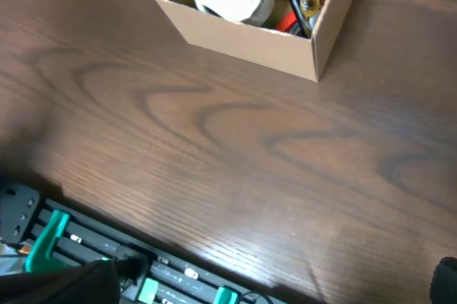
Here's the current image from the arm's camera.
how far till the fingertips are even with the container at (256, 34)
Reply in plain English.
11.9 inches or so.
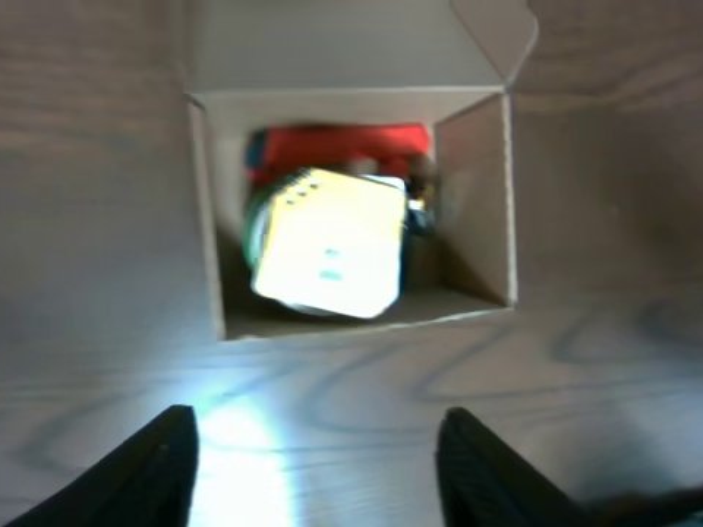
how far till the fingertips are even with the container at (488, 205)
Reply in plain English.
9.2 inches or so.
